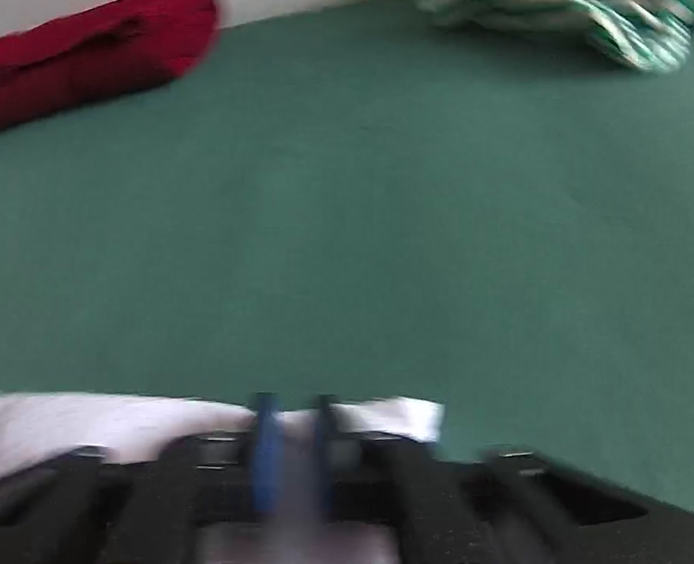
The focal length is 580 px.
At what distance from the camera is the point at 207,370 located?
0.204 metres

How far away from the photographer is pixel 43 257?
0.292 metres

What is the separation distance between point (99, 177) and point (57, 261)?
0.090 metres

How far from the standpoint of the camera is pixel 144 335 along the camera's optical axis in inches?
8.89

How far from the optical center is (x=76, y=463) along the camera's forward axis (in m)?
0.079

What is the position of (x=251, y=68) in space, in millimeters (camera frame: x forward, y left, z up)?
(449, 76, 174)

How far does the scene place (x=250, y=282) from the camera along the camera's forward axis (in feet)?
0.781

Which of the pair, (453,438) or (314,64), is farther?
(314,64)

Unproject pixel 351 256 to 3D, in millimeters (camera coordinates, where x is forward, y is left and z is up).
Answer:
(238, -2, 10)

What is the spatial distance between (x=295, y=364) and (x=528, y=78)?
0.788 feet

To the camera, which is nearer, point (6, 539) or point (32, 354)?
point (6, 539)

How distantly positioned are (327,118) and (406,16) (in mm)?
201

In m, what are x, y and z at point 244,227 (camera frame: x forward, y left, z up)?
(0.270, 0.048, 0.026)

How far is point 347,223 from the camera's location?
0.840 ft

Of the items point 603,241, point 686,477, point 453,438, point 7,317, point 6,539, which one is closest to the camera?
point 6,539

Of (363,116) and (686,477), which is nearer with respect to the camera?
(686,477)

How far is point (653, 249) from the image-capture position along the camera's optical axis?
202 mm

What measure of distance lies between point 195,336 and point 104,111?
330 millimetres

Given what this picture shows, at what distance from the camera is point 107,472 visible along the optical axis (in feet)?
0.254

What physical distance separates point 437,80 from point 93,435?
303mm

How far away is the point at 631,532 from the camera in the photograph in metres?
0.063

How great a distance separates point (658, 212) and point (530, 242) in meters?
0.059

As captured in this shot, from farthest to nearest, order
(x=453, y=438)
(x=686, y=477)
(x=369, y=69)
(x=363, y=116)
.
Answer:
(x=369, y=69)
(x=363, y=116)
(x=453, y=438)
(x=686, y=477)
